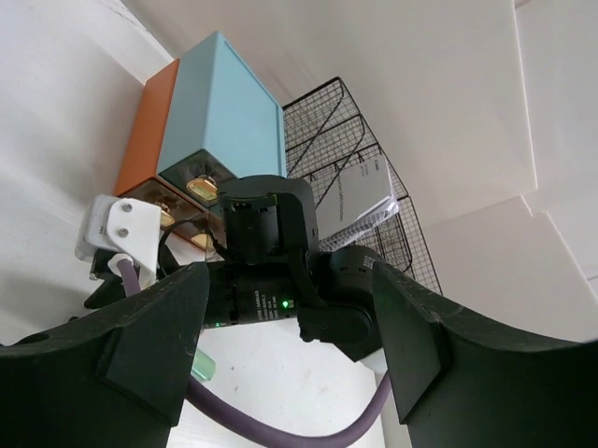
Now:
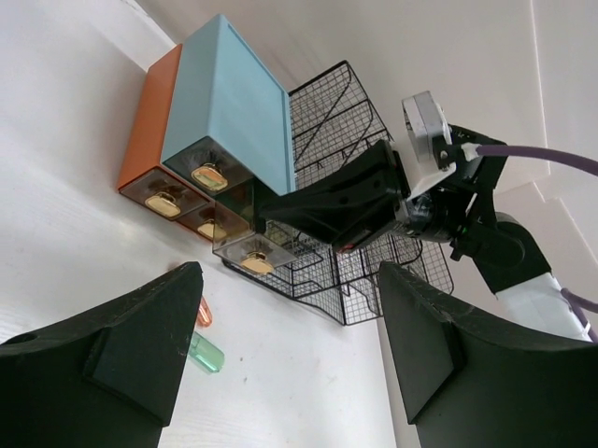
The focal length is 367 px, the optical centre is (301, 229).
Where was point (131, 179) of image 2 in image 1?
[127, 189]
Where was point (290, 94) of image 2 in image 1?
[284, 108]
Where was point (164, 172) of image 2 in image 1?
[160, 183]
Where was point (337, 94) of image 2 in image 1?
[330, 109]
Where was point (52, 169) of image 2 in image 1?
[50, 178]
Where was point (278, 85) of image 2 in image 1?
[273, 99]
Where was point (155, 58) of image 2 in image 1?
[153, 72]
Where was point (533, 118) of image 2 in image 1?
[520, 134]
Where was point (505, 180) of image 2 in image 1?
[493, 194]
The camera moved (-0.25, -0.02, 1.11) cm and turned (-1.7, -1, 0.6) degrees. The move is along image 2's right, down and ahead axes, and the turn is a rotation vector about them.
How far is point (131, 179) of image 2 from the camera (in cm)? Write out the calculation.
Match in image 1: (127, 189)
Lens distortion: small
With the camera's turn undone = (127, 189) rotated by (1.7, 1, -0.6) degrees = (134, 180)
Disparity in x = 134 - 131 = 3 px, too small to triangulate
Estimated depth ~ 40.4 cm
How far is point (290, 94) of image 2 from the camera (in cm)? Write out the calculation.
Match in image 1: (284, 108)
Lens distortion: small
With the camera's turn undone = (284, 108) rotated by (1.7, 1, -0.6) degrees = (289, 96)
Disparity in y = 96 - 94 = 2 px, too small to triangulate
Estimated depth ~ 64.4 cm
